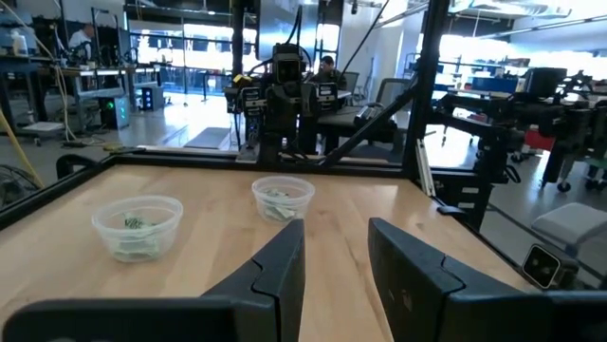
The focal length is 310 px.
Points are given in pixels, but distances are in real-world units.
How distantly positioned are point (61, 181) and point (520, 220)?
9.512 feet

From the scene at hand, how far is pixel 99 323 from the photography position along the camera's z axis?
3.5 centimetres

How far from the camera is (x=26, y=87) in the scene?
3.603 meters

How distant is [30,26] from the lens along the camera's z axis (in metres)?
3.516

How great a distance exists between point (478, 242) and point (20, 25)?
16.132 feet

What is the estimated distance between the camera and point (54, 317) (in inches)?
1.37

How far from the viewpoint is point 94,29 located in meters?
3.897

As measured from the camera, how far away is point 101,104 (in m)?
4.065

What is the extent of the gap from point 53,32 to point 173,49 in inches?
54.80

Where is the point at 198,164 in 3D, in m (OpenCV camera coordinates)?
(-0.264, -0.022, 0.754)

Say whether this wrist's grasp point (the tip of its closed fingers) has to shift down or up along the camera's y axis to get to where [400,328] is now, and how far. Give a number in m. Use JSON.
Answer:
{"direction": "down", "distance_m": 0.021}

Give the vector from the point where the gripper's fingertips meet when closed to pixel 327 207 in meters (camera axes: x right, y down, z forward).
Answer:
(0.031, 0.045, 0.482)

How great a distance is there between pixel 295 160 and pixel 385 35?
4.865m

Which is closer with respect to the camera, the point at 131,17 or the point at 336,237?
the point at 336,237

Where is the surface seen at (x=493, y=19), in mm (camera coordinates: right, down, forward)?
(2814, -2315, 4555)

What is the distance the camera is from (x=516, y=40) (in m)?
4.473

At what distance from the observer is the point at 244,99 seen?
0.584m

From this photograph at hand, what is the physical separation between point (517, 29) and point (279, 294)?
5.814 m

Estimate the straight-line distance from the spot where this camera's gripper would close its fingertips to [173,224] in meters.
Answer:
0.336

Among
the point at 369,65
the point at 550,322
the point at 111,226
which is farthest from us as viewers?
the point at 369,65

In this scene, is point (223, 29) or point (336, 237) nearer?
point (336, 237)

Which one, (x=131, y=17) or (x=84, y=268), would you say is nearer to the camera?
(x=84, y=268)

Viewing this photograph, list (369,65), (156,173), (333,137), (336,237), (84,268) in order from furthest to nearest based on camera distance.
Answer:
(369,65)
(333,137)
(156,173)
(336,237)
(84,268)

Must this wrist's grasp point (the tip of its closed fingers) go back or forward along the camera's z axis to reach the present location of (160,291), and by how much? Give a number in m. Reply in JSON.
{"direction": "forward", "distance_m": 0.228}

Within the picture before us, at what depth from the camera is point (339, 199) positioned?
638 mm

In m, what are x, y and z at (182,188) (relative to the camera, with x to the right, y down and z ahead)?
(-0.252, 0.030, 0.624)

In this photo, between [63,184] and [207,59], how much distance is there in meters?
4.552
